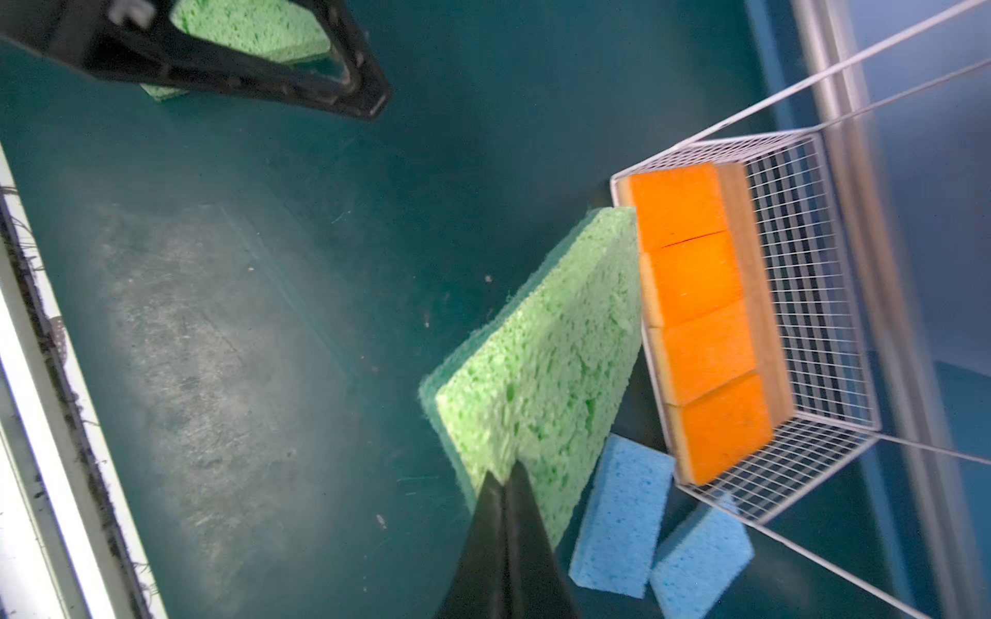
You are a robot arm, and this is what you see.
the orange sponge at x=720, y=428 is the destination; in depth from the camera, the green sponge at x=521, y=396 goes farther
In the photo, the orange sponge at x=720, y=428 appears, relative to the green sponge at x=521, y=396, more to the right.
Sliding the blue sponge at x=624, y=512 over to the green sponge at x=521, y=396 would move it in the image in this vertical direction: up.
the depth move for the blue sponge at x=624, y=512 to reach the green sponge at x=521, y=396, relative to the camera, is closer
